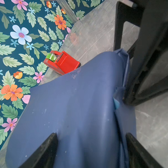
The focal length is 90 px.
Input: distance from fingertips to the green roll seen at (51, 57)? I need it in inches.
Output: 11.9 in
